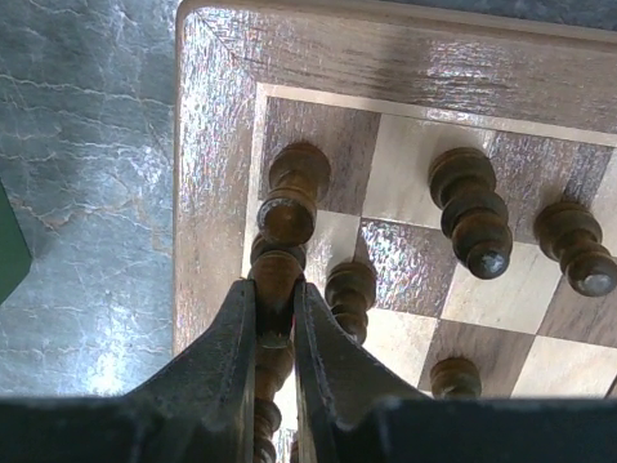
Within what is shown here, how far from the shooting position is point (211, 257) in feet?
0.563

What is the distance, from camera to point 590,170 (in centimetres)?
14.6

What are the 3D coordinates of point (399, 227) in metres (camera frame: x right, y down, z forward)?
(0.026, -0.001, 0.160)

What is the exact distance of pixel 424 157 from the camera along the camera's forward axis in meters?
0.149

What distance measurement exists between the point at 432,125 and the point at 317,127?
0.030m

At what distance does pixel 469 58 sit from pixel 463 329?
0.083 meters

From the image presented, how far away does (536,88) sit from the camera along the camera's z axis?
0.137 m

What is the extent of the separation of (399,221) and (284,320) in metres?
0.047

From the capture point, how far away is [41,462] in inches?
1.23

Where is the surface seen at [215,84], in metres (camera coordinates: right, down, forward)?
(-0.024, -0.039, 0.145)

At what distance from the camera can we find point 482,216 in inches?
4.73

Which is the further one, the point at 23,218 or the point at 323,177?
the point at 23,218

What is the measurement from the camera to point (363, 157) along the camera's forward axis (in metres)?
0.150

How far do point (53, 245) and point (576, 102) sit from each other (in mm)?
180

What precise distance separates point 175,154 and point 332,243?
0.171ft

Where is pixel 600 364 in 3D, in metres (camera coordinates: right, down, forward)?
(0.091, 0.041, 0.176)

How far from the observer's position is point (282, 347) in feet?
0.461

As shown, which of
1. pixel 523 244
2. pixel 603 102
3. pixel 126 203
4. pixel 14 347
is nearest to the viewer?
pixel 603 102

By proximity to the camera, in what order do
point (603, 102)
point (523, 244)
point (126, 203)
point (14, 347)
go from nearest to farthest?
point (603, 102) → point (523, 244) → point (126, 203) → point (14, 347)

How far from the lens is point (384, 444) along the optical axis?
0.033 meters

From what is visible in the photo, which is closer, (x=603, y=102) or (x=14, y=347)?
(x=603, y=102)

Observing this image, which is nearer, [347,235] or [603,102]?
[603,102]

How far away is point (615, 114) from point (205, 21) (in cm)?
10.4
